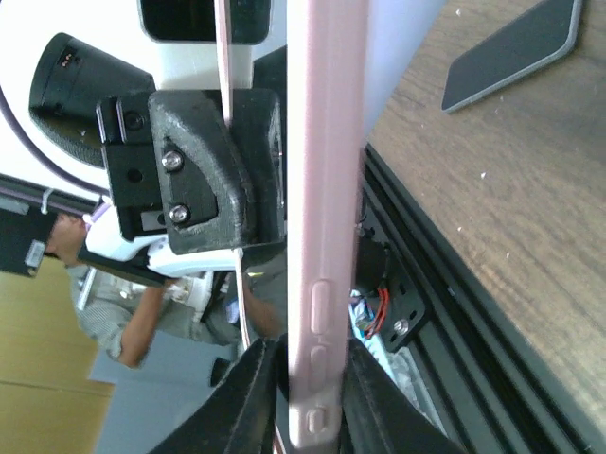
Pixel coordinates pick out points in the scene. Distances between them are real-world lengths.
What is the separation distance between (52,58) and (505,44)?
0.383 m

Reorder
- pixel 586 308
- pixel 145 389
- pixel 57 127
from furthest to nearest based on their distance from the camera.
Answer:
pixel 145 389 > pixel 586 308 > pixel 57 127

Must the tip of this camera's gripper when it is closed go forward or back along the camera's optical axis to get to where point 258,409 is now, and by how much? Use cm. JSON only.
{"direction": "back", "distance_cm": 2.9}

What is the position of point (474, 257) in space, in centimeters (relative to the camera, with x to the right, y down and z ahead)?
(15.5, 2.8, 32.8)

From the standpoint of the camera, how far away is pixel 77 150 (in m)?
0.212

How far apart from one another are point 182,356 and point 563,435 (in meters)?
3.579

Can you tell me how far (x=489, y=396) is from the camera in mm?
273

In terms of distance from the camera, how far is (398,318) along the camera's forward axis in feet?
1.251

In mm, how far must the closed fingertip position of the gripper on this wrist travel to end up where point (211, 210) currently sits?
77

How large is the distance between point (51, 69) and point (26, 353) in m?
3.573

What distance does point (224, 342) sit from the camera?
1.474m

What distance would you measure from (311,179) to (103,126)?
0.127 m

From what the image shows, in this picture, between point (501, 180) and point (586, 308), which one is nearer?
point (586, 308)

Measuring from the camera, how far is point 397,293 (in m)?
0.396

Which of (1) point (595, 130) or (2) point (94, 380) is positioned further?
(2) point (94, 380)

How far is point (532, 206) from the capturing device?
0.952ft

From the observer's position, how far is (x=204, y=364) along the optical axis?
341.2 cm

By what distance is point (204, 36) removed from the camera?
14.6cm

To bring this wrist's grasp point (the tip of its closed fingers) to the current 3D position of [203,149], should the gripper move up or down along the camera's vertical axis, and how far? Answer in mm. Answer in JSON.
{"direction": "up", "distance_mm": 57}

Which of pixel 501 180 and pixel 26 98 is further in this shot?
pixel 26 98

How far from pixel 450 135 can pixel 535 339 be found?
0.780ft

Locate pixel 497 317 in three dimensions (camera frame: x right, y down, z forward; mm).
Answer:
(155, 71, 289)

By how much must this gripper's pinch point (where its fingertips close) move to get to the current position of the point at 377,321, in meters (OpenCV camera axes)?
(0.083, 0.071, 0.316)

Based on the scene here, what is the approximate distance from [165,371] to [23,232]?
2892 mm

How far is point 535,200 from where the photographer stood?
11.39 inches

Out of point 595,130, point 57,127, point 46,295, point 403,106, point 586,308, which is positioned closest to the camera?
point 57,127

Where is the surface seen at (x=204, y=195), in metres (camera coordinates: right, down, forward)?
(-0.038, -0.012, 0.145)
